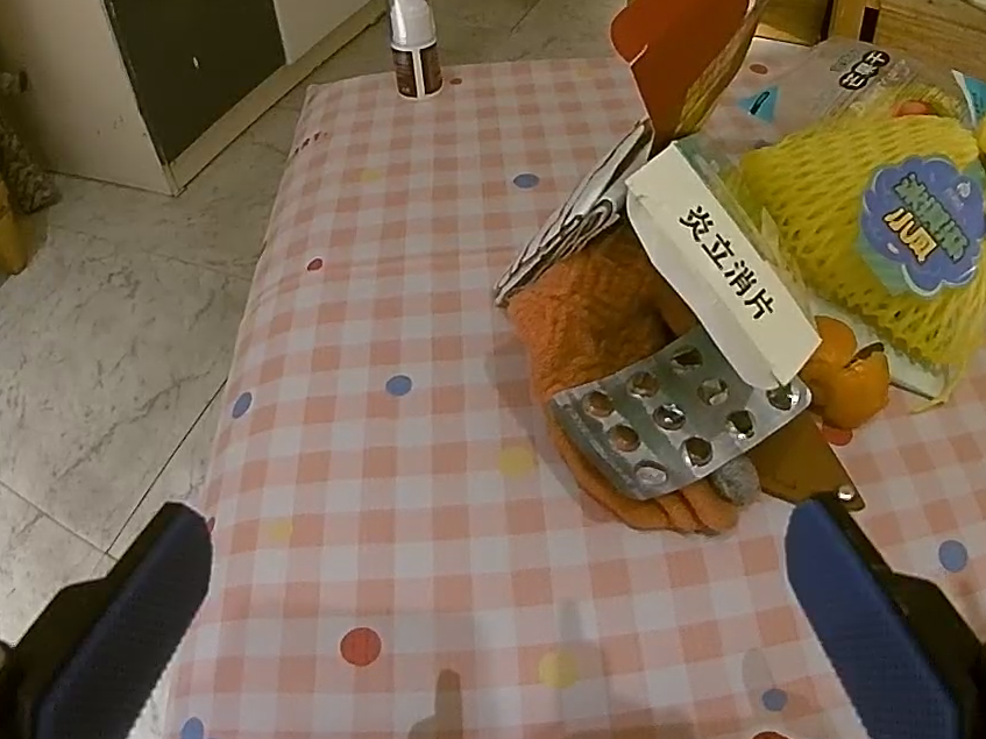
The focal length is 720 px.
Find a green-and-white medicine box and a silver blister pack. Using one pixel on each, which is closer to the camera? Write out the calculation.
Green-and-white medicine box: at (717, 261), depth ~ 20.9 cm
Silver blister pack: at (662, 425), depth ~ 26.2 cm
Comparison: 20.9 < 26.2
Closer to the camera: green-and-white medicine box
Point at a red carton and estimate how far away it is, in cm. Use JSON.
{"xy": [693, 12], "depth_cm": 19.4}
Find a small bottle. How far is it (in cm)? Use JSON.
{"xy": [415, 36], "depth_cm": 46.9}
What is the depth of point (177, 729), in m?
0.221
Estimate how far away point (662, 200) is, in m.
0.209
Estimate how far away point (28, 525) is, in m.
0.739
